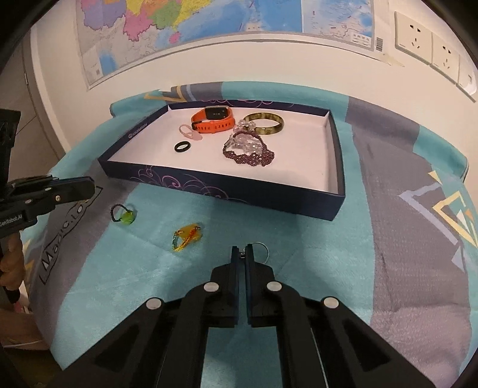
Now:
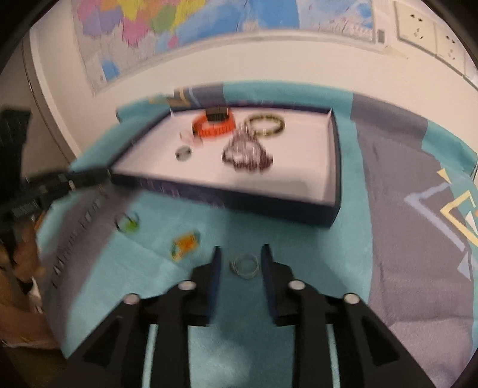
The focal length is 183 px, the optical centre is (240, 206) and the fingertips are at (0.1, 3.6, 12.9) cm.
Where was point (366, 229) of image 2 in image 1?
[366, 222]
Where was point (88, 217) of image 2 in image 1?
[80, 209]
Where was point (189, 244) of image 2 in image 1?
[192, 236]
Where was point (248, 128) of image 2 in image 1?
[248, 125]
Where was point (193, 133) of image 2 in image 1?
[191, 128]
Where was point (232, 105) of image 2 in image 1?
[231, 104]
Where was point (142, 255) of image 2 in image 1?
[139, 248]
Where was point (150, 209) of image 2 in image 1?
[148, 201]
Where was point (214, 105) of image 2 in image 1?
[212, 103]
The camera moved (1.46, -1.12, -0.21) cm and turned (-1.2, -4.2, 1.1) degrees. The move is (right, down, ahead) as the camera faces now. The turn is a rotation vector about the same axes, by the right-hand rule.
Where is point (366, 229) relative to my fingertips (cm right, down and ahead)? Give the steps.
Match in image 1: (366, 222)
Lens distortion: too large to triangulate
Estimated depth ≈ 13.1 cm
Right of the camera ≈ 11.0 cm
Down from the camera ≈ 2.0 cm
Offset = (right, down, depth) - fingertips = (11.0, 2.0, 13.1) - (0.1, 3.6, 12.9) = (10.9, -1.6, 0.2) cm
If I closed now, would that point be between the fingertips? no
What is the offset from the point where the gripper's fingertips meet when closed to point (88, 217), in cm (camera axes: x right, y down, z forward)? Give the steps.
Match in image 1: (80, 209)
Lens distortion: too large to triangulate
Estimated depth ≈ 19.8 cm
Right of the camera ≈ -22.0 cm
Down from the camera ≈ 1.6 cm
Offset = (right, down, depth) - fingertips = (-22.0, 1.6, 19.8) - (0.1, 3.6, 12.9) = (-22.1, -2.0, 6.9) cm
If I closed now, would that point be between the fingertips? no
